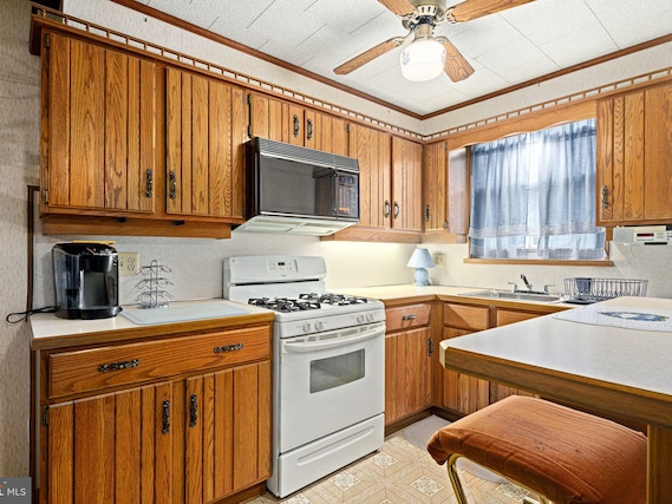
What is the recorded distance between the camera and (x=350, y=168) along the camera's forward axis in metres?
2.67

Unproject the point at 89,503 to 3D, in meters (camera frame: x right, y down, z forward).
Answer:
(-0.93, 0.95, 1.45)

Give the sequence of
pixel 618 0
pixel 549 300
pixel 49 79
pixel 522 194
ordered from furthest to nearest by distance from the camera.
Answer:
pixel 522 194
pixel 549 300
pixel 618 0
pixel 49 79

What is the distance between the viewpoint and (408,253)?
371cm

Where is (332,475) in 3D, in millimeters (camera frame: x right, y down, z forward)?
(-20, 1228, 2143)

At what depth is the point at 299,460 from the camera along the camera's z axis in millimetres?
1986

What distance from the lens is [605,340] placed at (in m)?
1.07

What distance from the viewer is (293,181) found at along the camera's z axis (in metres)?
2.36

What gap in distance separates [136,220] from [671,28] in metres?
3.18

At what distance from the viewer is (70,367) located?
1.41m

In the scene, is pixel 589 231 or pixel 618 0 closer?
pixel 618 0

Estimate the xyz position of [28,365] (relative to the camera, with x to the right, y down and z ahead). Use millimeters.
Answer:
(-1490, 550, 1855)

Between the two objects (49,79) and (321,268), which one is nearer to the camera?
(49,79)

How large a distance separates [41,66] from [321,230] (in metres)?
1.75

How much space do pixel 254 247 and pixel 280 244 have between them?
0.66 feet

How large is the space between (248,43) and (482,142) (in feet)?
6.33

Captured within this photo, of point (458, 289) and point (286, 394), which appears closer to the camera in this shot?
point (286, 394)

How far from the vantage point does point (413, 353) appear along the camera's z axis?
8.99ft

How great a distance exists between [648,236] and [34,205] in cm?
328

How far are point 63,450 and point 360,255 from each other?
234 centimetres

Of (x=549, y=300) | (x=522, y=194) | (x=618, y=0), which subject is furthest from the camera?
(x=522, y=194)

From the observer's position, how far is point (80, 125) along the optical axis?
1727 millimetres

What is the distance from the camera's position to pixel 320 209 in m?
2.49
